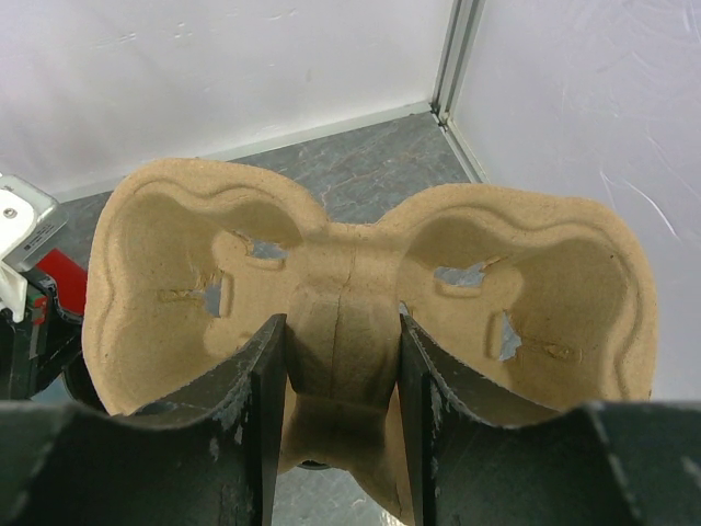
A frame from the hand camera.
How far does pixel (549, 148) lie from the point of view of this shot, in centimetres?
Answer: It's roughly 50.6 centimetres from the lens.
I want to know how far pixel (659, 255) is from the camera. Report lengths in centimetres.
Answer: Estimated at 40.0 centimetres.
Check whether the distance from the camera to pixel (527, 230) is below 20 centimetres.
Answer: Yep
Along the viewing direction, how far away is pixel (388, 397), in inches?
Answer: Depth: 5.3 inches.
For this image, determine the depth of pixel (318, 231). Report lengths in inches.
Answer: 5.2 inches or so.
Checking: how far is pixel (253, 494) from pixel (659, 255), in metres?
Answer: About 0.450 metres apart.
